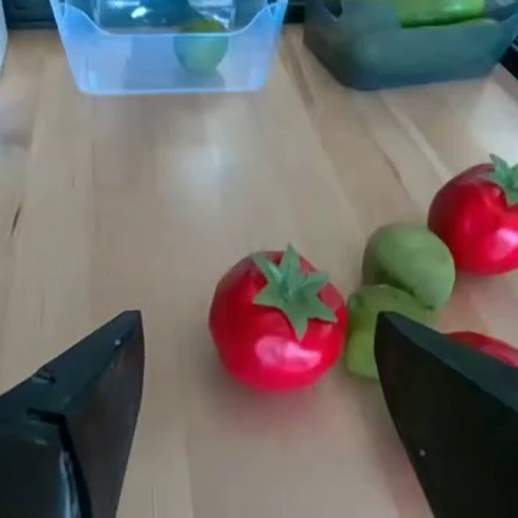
Which way in the image would the green fruit at 409,264 need to slide to cover the tomato at 492,217, left or right?
A) left
B) right

B

A person facing toward the camera: which side of the tomato at 492,217 is the green fruit at 409,264 on for them, left or right?
A) right
B) left

A

